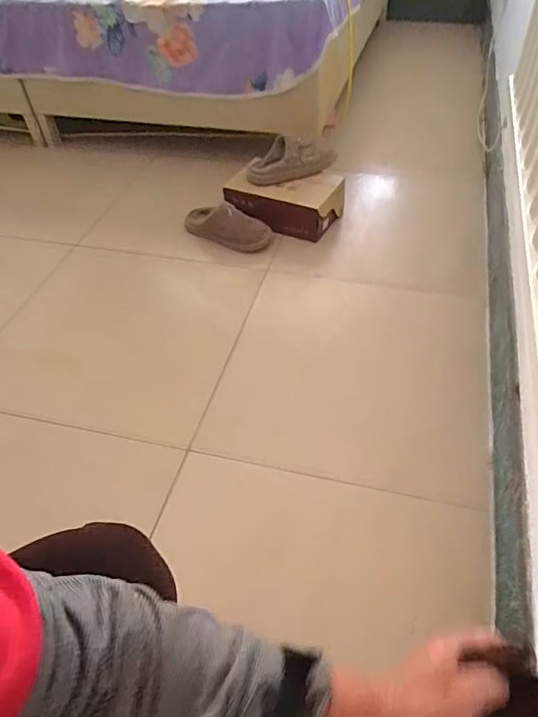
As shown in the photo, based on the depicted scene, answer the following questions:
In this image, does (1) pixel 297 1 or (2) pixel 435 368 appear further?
(1) pixel 297 1

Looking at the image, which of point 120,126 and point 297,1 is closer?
point 297,1

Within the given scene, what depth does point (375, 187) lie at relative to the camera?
170.9 centimetres

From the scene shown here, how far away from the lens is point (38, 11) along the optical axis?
1.61 m

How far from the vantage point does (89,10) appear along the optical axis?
156.2 centimetres

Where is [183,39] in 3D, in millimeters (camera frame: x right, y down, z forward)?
(-258, -969, 1563)

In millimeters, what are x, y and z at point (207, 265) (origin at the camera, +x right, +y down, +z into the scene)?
(-175, -267, 1475)

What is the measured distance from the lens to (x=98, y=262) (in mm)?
1517

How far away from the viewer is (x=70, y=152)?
2.03 m

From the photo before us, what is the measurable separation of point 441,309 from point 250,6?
1.00m

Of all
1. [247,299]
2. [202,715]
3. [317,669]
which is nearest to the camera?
[202,715]

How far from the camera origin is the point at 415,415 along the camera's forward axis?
1.15 metres

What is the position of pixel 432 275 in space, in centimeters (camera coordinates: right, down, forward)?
(45.8, -23.4, 142.7)

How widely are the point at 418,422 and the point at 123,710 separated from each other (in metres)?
0.92

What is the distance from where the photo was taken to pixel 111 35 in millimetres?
1605

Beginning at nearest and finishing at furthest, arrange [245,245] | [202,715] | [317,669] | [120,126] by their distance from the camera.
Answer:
[202,715]
[317,669]
[245,245]
[120,126]

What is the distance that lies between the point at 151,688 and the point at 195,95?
1665 mm

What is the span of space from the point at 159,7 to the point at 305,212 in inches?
28.66

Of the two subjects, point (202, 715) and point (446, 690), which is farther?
point (446, 690)

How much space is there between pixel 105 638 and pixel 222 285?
1158 mm

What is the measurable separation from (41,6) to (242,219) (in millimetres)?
926

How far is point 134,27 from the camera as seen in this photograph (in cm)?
157.3

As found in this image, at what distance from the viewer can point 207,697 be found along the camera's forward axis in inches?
12.91
